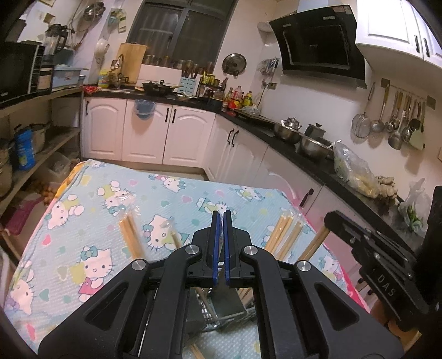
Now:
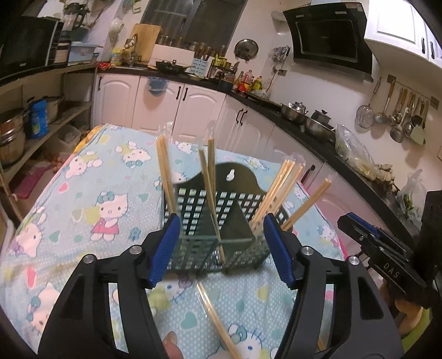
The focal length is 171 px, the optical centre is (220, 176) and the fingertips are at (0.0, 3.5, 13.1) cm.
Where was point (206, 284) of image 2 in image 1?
[200, 343]
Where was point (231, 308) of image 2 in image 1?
out of view
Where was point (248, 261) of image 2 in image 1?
[244, 318]
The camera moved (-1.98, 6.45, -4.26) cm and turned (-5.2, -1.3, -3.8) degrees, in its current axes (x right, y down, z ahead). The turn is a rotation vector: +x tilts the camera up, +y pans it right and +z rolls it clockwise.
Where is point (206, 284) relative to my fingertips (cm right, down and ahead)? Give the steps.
In image 1: (200, 343)
Lens distortion: too large to triangulate
Estimated depth ≈ 22.3 cm
Right of the camera ≈ -2.1 cm
Down from the camera ≈ 16.5 cm
From the fingertips = (right, down, depth) - fingertips = (-2.1, 16.5, 22.3) - (0.0, 3.5, 13.1) = (-2.1, 13.0, 9.2) cm
If I closed now, would that point be between the fingertips? no
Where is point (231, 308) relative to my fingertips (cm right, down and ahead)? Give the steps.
In image 1: out of view, so can't triangulate
Estimated depth ≈ 19.7 cm
Right of the camera ≈ 1.6 cm
Down from the camera ≈ 19.6 cm
From the fingertips = (right, down, depth) - fingertips = (1.6, 19.6, 19.7) - (0.0, 3.5, 13.1) = (1.6, 16.1, 6.6) cm
If I closed now, would that point be between the fingertips? no
